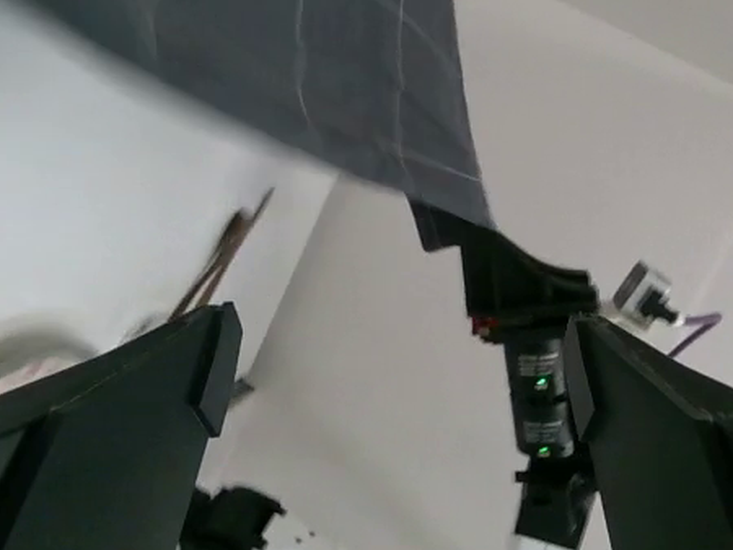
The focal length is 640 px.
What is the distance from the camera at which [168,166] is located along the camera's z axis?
457 mm

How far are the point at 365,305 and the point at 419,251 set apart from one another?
0.117 m

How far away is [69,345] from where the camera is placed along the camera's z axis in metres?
0.460

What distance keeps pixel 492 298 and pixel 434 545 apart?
0.639m

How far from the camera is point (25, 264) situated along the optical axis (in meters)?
0.370

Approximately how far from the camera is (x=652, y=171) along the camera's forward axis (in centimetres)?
89.1

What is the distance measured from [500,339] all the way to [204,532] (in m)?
0.406

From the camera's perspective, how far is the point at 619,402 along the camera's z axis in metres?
0.112

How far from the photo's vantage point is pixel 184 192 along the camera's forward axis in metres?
0.500

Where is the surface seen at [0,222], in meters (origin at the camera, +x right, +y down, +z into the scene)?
(-0.183, -0.027, 0.335)

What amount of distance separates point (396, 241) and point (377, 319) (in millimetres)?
123

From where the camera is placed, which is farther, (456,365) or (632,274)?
(456,365)

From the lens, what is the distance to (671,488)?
0.089 m

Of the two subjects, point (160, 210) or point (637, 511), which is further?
point (160, 210)

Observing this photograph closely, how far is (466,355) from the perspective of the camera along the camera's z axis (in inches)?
37.94

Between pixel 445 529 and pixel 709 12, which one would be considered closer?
pixel 709 12

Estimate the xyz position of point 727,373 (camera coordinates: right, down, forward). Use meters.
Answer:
(0.521, 0.143, 0.882)

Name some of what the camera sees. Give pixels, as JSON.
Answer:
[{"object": "cloth", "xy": [277, 2]}]
